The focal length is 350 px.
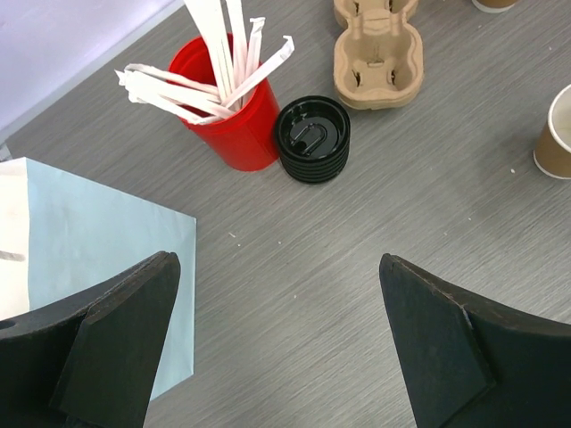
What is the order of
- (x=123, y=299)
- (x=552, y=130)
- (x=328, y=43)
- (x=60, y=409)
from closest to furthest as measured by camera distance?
(x=60, y=409) < (x=123, y=299) < (x=552, y=130) < (x=328, y=43)

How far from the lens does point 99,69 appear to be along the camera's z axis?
575 mm

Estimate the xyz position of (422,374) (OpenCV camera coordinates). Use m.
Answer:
(0.041, 0.048, 0.105)

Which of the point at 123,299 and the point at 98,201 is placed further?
the point at 98,201

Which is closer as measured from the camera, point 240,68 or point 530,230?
point 240,68

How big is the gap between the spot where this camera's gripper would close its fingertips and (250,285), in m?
0.33

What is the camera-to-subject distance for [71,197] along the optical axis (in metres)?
0.27

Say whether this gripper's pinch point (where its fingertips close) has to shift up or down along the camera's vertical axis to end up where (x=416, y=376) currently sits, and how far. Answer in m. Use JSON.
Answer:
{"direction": "down", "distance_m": 0.033}

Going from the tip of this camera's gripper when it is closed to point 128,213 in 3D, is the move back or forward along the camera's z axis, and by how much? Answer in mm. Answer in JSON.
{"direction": "forward", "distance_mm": 189}

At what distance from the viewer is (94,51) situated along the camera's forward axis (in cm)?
58.5

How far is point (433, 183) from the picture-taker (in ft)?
1.46

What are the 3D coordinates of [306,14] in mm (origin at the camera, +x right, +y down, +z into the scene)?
(30, -302, 523)

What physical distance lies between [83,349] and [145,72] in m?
0.33

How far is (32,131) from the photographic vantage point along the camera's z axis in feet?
1.90

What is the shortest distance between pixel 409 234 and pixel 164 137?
0.38 m

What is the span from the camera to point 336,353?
0.43 m

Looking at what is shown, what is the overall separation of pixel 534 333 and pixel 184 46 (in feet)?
1.30

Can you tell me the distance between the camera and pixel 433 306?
0.10 metres

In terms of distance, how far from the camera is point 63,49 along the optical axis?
558 millimetres

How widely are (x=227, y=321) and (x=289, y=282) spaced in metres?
0.10

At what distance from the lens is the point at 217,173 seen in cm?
50.2

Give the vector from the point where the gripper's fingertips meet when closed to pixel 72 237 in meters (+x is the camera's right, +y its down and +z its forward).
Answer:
(-0.157, -0.002, 0.111)

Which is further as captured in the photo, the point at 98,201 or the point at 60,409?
the point at 98,201

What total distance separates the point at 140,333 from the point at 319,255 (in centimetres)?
35.8

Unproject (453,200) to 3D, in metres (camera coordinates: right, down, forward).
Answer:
(0.210, -0.020, 0.438)

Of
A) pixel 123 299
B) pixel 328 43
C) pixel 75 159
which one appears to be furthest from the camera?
pixel 75 159

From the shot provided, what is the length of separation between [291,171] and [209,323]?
22.8 centimetres
